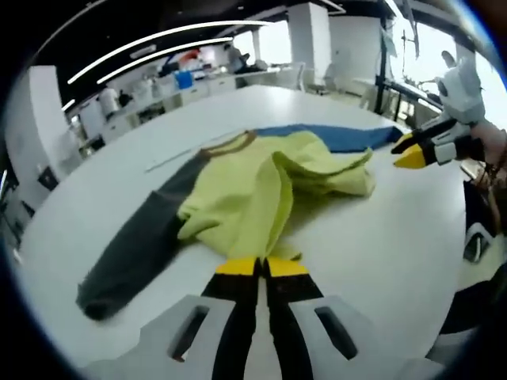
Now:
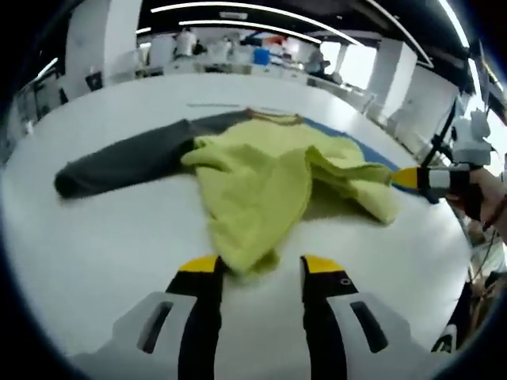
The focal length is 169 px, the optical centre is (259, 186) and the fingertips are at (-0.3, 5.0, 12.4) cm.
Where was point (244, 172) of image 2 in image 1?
[234, 218]
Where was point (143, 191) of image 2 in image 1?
[165, 280]
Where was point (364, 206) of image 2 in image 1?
[344, 191]
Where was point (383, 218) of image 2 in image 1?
[365, 192]
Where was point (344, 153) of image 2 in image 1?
[308, 152]
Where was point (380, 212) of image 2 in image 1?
[361, 189]
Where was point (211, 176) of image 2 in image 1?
[211, 233]
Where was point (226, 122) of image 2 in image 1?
[190, 174]
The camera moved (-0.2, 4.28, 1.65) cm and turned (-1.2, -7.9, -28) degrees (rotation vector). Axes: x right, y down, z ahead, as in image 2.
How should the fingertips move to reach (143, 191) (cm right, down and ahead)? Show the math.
In image 1: (165, 280)
Lens distortion: too large to triangulate
Depth ≈ 15.1 cm
Right of the camera ≈ -12.5 cm
Down from the camera ≈ 0.5 cm
From the fingertips = (right, down, depth) - fingertips = (-12.5, 0.5, 15.1) - (-0.3, 5.0, 12.4) = (-12.2, -4.5, 2.7) cm
Between the fingers? no
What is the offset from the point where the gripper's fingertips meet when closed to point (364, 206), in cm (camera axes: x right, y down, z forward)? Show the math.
In image 1: (344, 191)
Lens distortion: too large to triangulate
Depth ≈ 17.9 cm
Right of the camera ≈ 13.1 cm
Down from the camera ≈ 2.4 cm
From the fingertips = (right, down, depth) - fingertips = (13.1, 2.4, 17.9) - (-0.3, 5.0, 12.4) = (13.4, -2.6, 5.5) cm
Between the fingers? no
